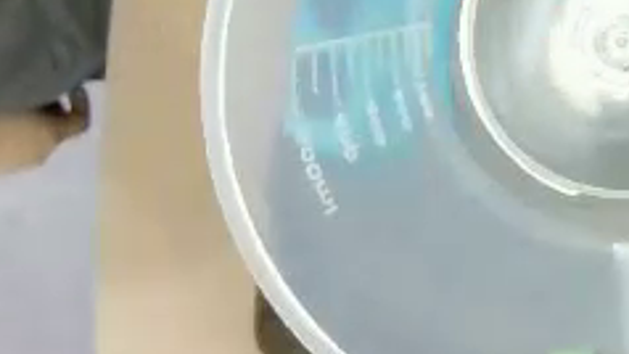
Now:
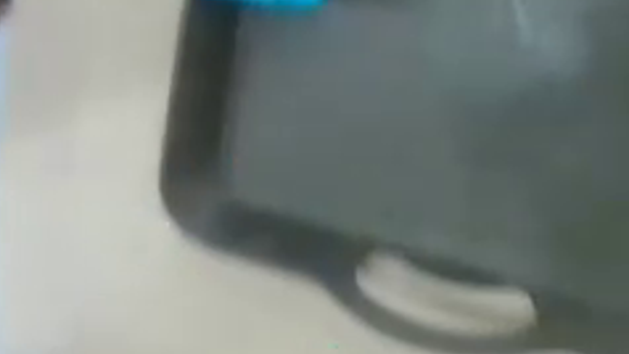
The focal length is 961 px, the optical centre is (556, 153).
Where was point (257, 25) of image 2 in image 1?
hidden
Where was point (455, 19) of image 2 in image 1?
hidden
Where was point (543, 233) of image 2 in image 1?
out of view
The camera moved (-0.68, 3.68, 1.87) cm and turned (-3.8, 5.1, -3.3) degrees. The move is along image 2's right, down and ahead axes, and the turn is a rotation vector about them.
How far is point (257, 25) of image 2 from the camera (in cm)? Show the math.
In image 1: hidden, so can't triangulate
Estimated depth ≈ 43.5 cm
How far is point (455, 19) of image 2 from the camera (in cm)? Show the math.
In image 1: hidden, so can't triangulate
Estimated depth ≈ 42.0 cm
